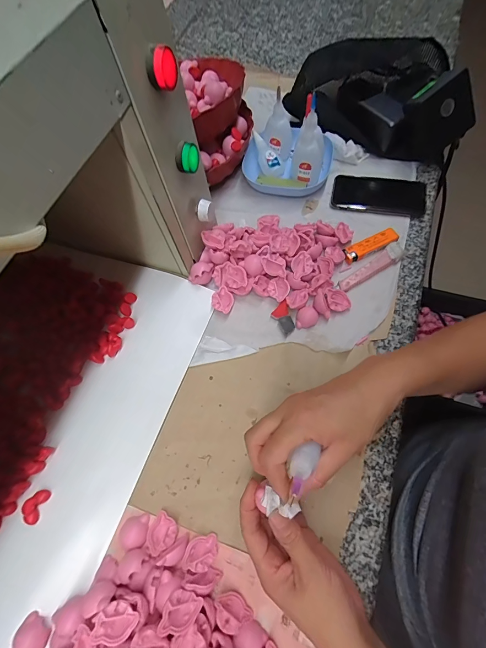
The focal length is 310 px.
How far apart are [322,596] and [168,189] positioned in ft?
1.300

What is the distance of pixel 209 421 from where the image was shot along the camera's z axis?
35.4 centimetres

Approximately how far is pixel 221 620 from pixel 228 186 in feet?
1.843

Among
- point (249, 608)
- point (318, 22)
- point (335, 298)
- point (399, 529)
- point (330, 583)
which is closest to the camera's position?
point (330, 583)

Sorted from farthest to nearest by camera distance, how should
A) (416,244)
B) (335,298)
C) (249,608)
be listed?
(416,244) → (335,298) → (249,608)

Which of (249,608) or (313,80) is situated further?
(313,80)

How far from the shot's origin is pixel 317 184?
0.480 meters

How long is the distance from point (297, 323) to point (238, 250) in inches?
4.90

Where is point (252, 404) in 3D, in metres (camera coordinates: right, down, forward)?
(0.012, 0.096, 0.357)

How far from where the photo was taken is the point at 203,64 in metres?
0.556

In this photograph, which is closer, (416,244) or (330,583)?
(330,583)

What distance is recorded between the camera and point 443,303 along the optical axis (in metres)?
1.077

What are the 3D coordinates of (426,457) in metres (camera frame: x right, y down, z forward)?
(0.210, 0.153, 0.329)

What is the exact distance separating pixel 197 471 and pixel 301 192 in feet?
1.380

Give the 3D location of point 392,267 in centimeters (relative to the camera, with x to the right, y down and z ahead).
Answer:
(20.5, -7.5, 41.7)

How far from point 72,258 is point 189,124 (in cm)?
24.5

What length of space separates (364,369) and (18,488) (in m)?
0.367

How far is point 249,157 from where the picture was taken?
53.3 centimetres

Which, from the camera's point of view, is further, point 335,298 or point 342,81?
point 342,81

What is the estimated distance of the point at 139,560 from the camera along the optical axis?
0.282m

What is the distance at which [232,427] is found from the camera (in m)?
0.348

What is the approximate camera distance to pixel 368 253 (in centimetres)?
42.9

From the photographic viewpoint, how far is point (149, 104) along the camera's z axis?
28.8 centimetres
